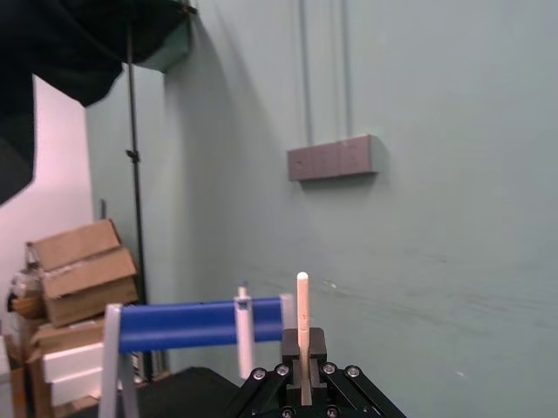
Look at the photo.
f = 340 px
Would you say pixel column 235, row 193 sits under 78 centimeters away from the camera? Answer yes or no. No
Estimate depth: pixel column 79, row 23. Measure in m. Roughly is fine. I'd say 1.04 meters.
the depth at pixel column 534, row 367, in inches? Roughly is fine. Pixel column 534, row 367 sits about 24 inches away.
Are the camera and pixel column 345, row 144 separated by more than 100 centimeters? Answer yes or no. No
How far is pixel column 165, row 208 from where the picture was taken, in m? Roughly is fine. Maybe 1.60 meters.
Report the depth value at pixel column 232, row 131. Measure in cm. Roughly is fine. It's roughly 120 centimeters from the lens.
